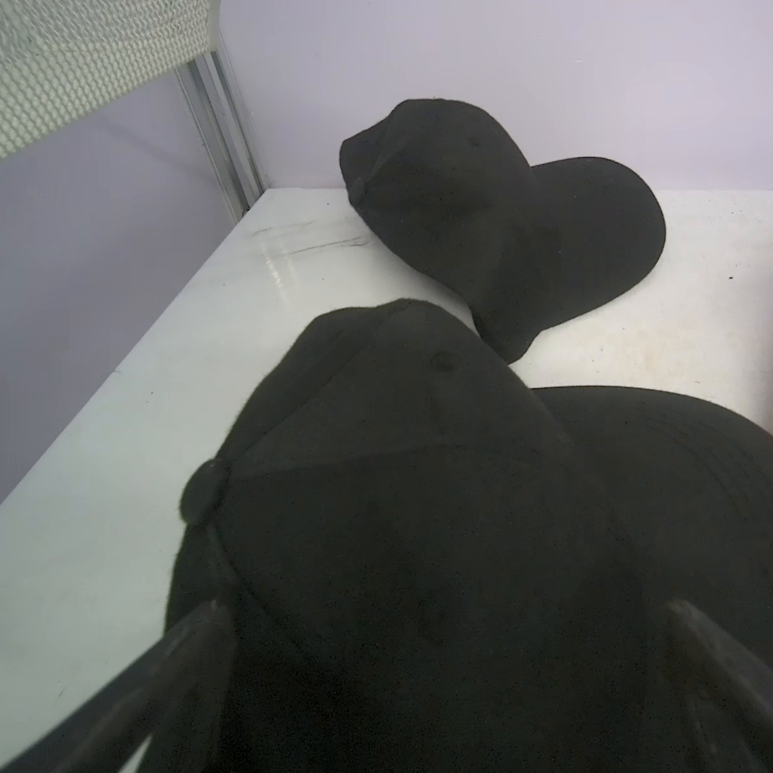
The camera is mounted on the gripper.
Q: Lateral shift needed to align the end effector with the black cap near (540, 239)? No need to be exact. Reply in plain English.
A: For the black cap near (540, 239): 50 mm to the right.
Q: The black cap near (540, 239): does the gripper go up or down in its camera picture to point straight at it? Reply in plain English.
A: Up, in its own frame.
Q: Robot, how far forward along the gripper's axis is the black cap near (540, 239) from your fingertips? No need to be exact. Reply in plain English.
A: Close to 188 mm.
